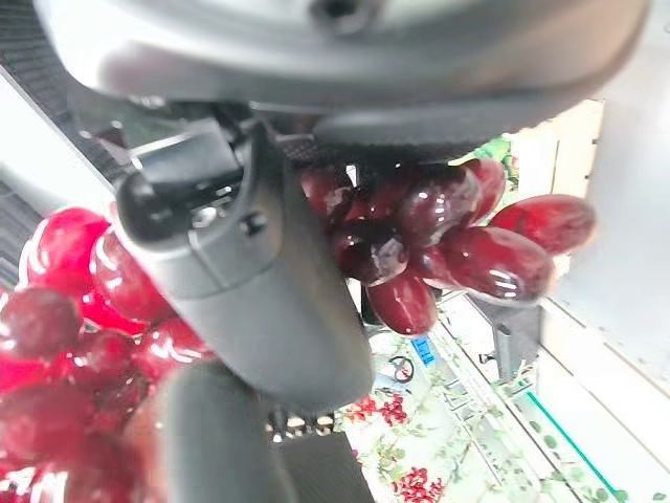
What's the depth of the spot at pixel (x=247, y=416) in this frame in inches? approx. 2.6in
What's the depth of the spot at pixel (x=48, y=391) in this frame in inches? approx. 3.0in
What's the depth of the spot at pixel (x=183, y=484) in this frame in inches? approx. 2.2in
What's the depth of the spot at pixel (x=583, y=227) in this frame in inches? approx. 3.7in
